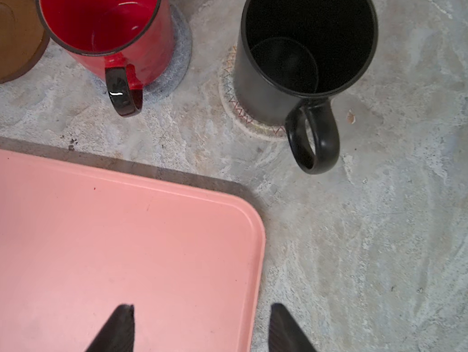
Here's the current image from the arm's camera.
how much do we translate the arm in the plane perpendicular to the gripper's axis to target the black mug at pixel (302, 43)
A rough figure will do.

4in right and 2in up

Project the fingertip-to-black mug at pixel (302, 43) vector onto the approach axis: how long is it? A rough figure will do.

9in

